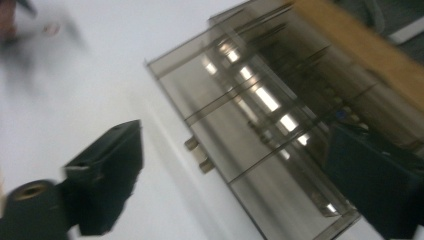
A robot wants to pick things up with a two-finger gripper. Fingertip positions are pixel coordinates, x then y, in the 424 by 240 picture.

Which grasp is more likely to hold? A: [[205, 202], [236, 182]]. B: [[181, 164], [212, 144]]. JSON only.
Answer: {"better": "B", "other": "misses"}

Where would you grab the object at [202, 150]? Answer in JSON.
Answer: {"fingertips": [[186, 171], [216, 152]]}

